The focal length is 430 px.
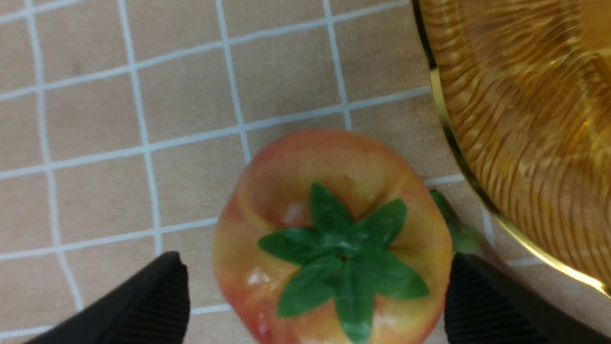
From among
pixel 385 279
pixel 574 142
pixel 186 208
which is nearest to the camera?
pixel 385 279

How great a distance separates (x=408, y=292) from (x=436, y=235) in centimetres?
2.1

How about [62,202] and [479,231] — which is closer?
[479,231]

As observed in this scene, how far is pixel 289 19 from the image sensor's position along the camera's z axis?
0.206 meters

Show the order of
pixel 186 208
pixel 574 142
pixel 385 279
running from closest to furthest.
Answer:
pixel 385 279, pixel 574 142, pixel 186 208

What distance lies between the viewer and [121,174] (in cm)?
21.5

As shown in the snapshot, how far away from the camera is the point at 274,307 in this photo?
13.3cm

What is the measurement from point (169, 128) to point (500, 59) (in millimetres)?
154

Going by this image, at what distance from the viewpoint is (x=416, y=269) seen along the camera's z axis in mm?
130

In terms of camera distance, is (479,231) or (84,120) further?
(84,120)

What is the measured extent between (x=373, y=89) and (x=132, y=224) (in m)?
0.133

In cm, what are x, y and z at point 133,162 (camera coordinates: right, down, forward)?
(-8.6, -0.7, 21.4)

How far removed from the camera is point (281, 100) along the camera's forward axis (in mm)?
204

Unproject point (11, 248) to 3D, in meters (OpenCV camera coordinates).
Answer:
(-0.152, 0.037, 0.222)

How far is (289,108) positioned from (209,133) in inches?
1.60

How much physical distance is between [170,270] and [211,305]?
0.355ft

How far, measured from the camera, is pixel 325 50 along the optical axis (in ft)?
0.664

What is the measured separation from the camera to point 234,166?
0.206 metres

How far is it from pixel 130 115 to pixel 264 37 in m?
0.077

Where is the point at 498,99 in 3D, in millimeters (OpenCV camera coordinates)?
(79, -32, 179)

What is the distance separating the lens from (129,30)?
0.218m

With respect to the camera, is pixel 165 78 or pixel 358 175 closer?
pixel 358 175

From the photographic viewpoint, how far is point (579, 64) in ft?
0.605
